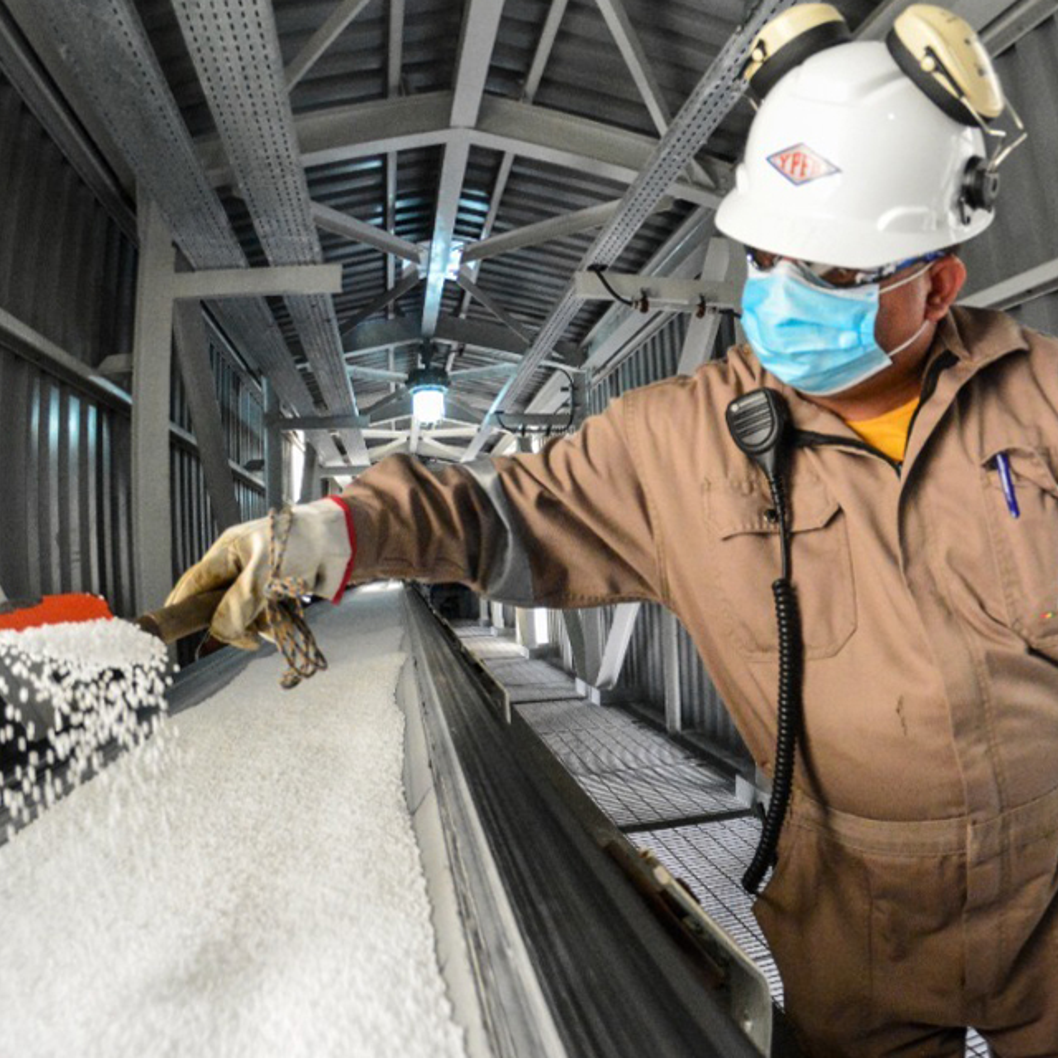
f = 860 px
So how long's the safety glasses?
It measures roughly 19.7 centimeters.
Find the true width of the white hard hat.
Somewhere near 22.1 centimeters.
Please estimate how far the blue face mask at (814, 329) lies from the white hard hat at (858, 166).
Straight line: 15.8 centimeters.
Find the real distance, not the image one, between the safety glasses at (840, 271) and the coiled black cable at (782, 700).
I'd say 42.5 centimeters.
